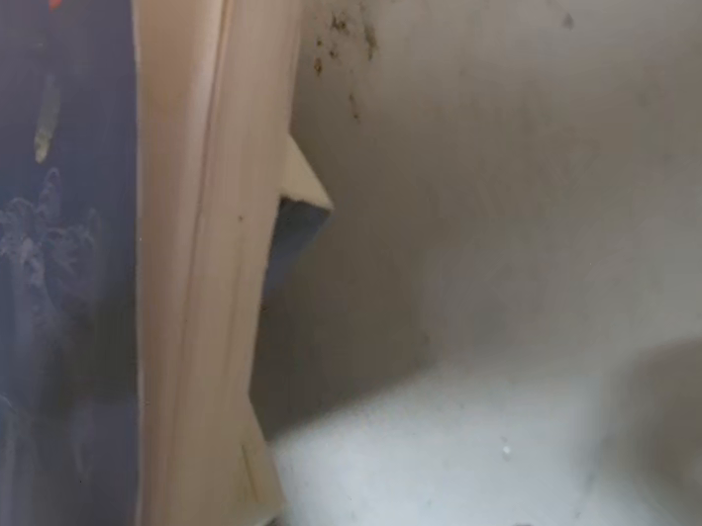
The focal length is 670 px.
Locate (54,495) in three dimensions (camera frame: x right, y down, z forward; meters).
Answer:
(-0.045, 0.034, 0.098)

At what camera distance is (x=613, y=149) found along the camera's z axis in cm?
12.0

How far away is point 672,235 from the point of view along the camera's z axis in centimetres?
11.7

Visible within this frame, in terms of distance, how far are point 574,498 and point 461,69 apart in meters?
0.073

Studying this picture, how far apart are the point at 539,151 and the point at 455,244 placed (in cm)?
2.2

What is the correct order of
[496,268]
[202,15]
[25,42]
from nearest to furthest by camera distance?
[202,15]
[25,42]
[496,268]

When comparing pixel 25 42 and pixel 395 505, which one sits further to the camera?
pixel 395 505

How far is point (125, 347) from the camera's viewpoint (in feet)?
0.278

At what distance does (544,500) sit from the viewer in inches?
5.26

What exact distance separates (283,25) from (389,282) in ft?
0.222

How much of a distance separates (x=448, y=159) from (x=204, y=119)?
6.3cm

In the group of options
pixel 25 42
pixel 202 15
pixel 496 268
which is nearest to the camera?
pixel 202 15

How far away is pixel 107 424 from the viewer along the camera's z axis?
0.087 m

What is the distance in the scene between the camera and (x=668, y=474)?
122 mm

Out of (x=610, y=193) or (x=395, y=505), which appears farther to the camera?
(x=395, y=505)

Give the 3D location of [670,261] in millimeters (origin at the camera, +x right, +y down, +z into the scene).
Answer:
(46, -1, 118)

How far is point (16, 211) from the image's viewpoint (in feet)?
0.373

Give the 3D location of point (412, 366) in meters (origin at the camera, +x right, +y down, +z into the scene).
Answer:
(0.010, 0.019, 0.146)

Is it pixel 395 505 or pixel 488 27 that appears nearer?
pixel 488 27

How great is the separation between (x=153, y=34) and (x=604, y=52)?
72 millimetres

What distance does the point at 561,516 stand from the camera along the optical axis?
132 mm

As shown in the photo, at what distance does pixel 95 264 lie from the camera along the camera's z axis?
9.1cm
